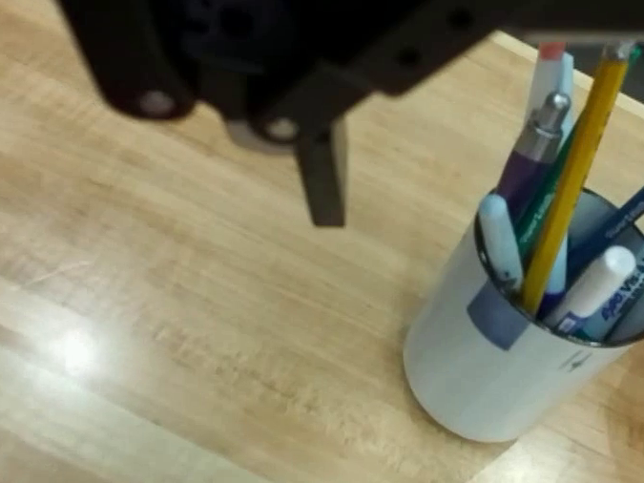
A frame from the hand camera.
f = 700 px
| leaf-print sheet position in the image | not in frame |
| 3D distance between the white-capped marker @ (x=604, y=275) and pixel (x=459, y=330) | 72 mm |
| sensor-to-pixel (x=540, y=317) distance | 256 mm |
